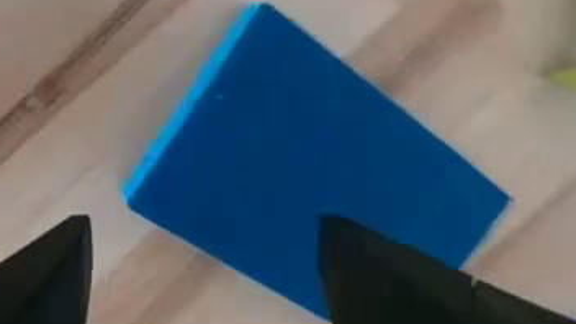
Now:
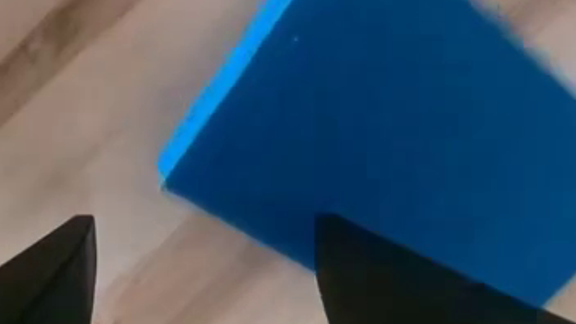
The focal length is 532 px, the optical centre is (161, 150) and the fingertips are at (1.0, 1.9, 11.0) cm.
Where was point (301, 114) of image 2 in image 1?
[227, 153]
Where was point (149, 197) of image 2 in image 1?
[116, 216]
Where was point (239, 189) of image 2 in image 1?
[184, 208]
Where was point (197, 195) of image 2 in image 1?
[155, 213]
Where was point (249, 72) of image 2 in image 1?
[192, 119]
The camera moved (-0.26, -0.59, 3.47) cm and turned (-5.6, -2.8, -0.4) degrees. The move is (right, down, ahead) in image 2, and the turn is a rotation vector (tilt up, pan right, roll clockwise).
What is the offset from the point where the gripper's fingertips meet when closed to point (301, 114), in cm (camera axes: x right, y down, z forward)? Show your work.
In image 1: (227, 153)
Lens distortion: small
Without the rotation = (227, 153) rotated by (5.6, 2.8, 0.4) degrees = (254, 101)
Disparity in x = 254 - 301 = -47 px
Pixels from centre = 254 - 161 = 93 px
Depth = (focal length · move right - pixels from centre · move ahead) / disparity = (532 · (-0.26) - 93 · 3.47) / (-47) = (-138.32 - 322.71) / (-47) = -461.03 / (-47) = 9.8 cm
Right of the camera = (x - centre x) · depth / focal length = (301 - 161) · 9.8 / 532 = 2.6 cm
Down from the camera = (y - centre y) · depth / focal length = (114 - 150) · 9.8 / 532 = -0.7 cm
From the fingertips = (right, down, depth) - fingertips = (2.6, -0.7, 9.8) - (1.0, 1.9, 11.0) = (1.6, -2.6, -1.2) cm
Between the fingers? no
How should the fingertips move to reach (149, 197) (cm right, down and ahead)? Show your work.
In image 1: (116, 216)
Lens distortion: small
Without the rotation = (116, 216) rotated by (5.6, 2.8, 0.4) degrees = (142, 163)
Disparity in y = 163 - 197 = -34 px
Pixels from centre = 163 - 150 = 13 px
Depth = (focal length · move down - pixels from centre · move ahead) / disparity = (532 · (-0.59) - 13 · 3.47) / (-34) = (-313.88 - 45.11) / (-34) = -358.99 / (-34) = 10.6 cm
Right of the camera = (x - centre x) · depth / focal length = (149 - 161) · 10.6 / 532 = -0.2 cm
Down from the camera = (y - centre y) · depth / focal length = (197 - 150) · 10.6 / 532 = 0.9 cm
From the fingertips = (right, down, depth) - fingertips = (-0.2, 0.9, 10.6) - (1.0, 1.9, 11.0) = (-1.2, -1.0, -0.4) cm
Between the fingers? maybe
